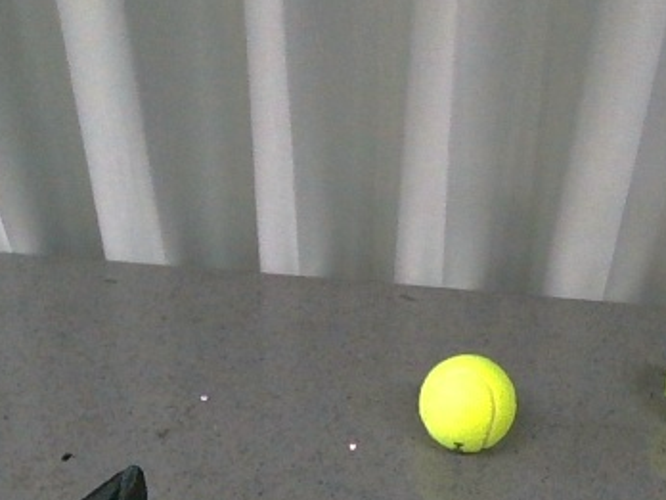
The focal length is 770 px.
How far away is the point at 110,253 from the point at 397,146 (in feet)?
1.001

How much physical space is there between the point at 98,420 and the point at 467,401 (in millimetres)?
260

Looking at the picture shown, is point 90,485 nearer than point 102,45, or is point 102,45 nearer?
point 90,485

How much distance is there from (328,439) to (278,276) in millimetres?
255

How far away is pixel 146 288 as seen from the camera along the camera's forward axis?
72.5 cm

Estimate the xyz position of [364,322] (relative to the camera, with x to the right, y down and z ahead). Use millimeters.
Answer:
(29, 65, 675)

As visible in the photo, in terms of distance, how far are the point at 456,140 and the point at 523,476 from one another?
299 mm

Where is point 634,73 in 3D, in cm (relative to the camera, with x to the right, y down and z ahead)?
(24.5, -14.3, 62.4)

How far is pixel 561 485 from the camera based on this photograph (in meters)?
0.486

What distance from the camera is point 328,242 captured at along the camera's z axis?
740 mm

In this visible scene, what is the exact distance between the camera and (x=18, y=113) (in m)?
0.739

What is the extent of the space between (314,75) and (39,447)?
364mm

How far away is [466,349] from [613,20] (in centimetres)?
28.9

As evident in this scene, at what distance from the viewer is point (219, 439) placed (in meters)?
0.524

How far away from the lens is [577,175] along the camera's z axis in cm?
67.0

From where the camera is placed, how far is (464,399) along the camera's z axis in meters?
0.488

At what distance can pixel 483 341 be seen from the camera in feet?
2.139

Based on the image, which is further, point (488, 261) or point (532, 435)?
point (488, 261)

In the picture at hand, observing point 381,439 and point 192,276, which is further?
point 192,276

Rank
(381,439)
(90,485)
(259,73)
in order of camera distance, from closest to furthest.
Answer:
1. (90,485)
2. (381,439)
3. (259,73)

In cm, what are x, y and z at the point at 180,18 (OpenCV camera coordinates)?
(-12.6, -19.2, 67.5)

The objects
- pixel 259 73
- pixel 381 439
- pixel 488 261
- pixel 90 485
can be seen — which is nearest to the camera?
pixel 90 485

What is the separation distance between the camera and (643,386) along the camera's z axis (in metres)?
0.595
